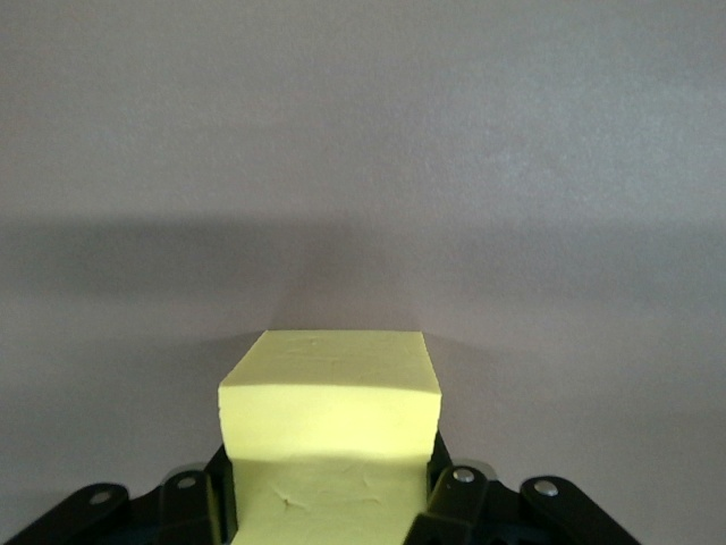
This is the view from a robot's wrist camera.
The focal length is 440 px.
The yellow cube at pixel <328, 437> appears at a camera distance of 121 millimeters.
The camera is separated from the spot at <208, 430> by 183 millimeters.
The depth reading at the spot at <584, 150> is 163 millimeters.
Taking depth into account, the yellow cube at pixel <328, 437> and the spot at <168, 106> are 132 millimeters apart.
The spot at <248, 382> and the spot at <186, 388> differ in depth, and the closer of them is the spot at <248, 382>.
